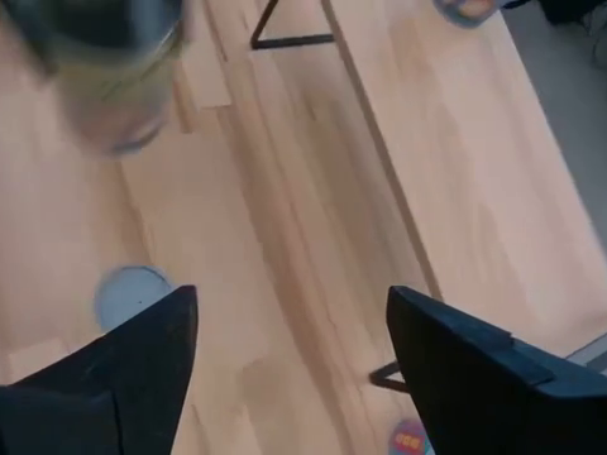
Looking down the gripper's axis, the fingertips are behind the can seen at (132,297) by 7.7 inches.
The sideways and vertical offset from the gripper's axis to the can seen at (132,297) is 4.5 inches left and 4.4 inches down.
